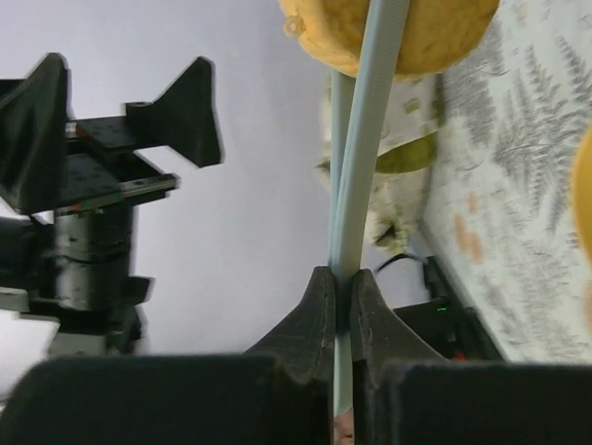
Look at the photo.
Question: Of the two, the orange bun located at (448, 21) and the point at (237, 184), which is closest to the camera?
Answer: The orange bun located at (448, 21) sits closer.

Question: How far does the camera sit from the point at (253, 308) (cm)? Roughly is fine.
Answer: Somewhere near 82 cm.

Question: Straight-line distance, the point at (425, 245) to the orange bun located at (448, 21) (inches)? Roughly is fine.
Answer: They're about 18 in apart.

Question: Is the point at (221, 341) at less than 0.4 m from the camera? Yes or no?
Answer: No.

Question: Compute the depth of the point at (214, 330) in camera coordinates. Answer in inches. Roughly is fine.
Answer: It's roughly 33 in from the lens.

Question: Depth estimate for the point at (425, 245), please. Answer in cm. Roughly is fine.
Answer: The point at (425, 245) sits about 56 cm away.

